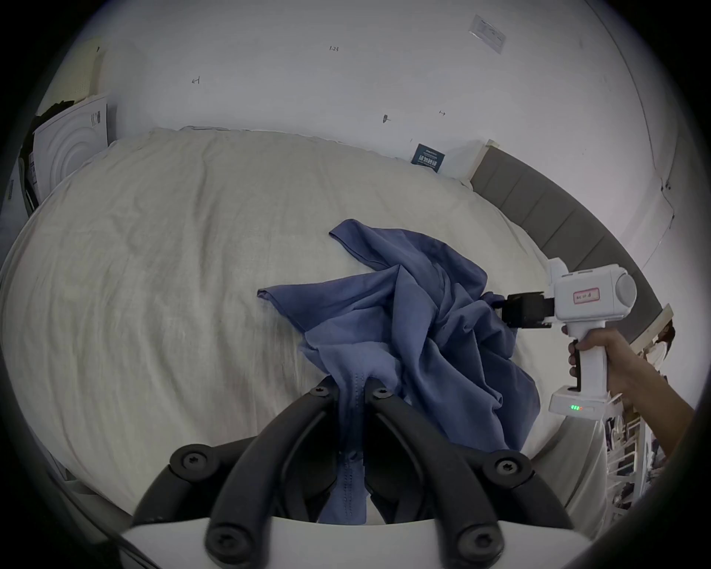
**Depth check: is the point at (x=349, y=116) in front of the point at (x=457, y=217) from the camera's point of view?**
No

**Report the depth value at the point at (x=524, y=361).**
0.266 m

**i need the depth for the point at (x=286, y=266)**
0.242 m

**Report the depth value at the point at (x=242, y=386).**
0.145 m

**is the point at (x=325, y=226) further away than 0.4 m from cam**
No

